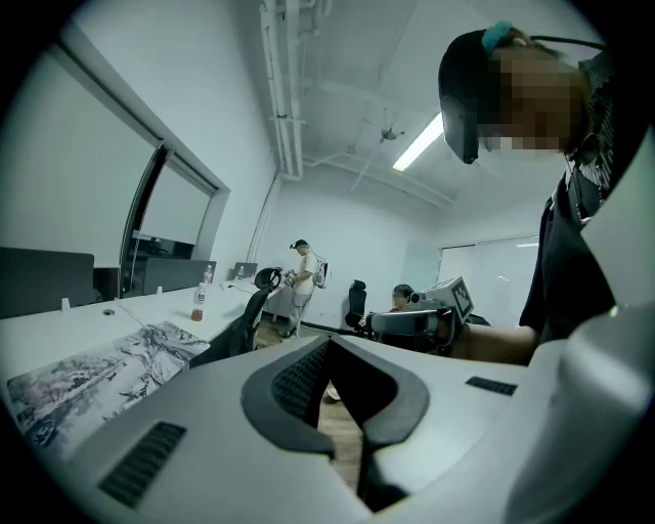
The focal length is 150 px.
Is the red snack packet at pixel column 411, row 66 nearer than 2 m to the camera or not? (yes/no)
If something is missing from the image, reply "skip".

skip

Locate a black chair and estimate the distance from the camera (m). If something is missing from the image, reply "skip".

column 252, row 309, 0.9 m

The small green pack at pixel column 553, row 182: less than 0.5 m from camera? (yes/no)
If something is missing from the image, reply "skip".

skip

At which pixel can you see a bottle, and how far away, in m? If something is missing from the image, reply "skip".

column 199, row 302, 0.7 m

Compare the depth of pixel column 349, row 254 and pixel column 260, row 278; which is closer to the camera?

Pixel column 260, row 278.

